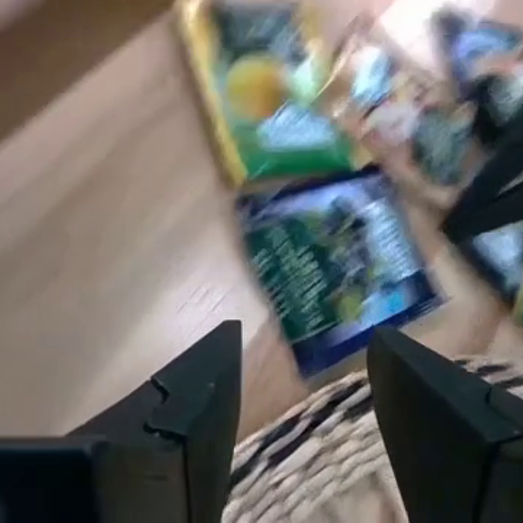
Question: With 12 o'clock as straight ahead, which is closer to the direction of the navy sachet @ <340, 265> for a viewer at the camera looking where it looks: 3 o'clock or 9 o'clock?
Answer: 3 o'clock

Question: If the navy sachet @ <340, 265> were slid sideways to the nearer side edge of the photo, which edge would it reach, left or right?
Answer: right

